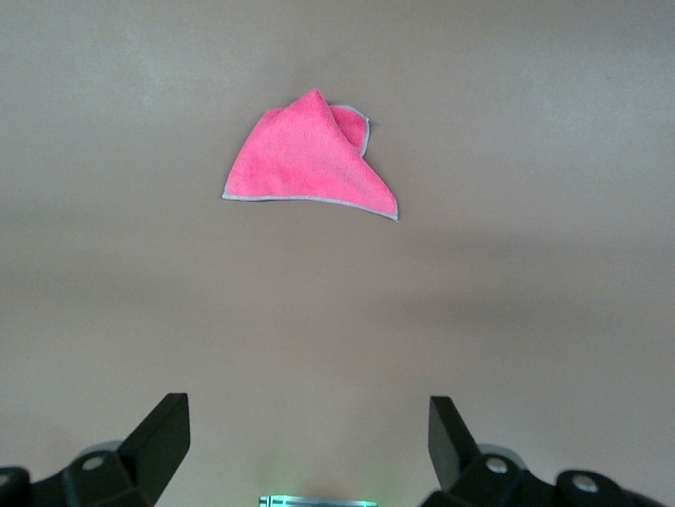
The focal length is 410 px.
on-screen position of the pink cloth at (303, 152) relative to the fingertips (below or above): above
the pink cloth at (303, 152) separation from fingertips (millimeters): 381
